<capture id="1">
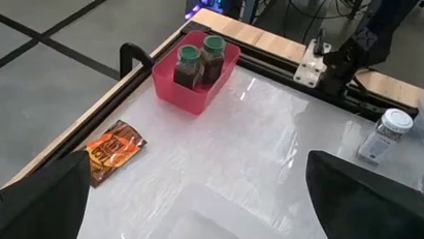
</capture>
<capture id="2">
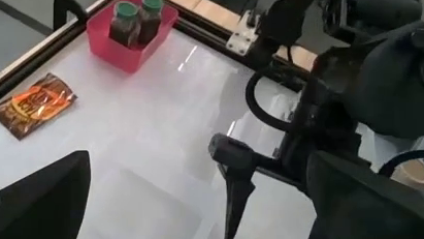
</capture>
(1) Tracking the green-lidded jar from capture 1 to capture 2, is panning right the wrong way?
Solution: Yes.
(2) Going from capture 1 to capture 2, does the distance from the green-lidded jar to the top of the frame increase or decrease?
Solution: Decrease.
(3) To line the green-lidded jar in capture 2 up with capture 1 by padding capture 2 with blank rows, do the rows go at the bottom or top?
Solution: Top.
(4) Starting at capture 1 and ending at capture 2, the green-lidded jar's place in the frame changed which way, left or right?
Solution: Left.
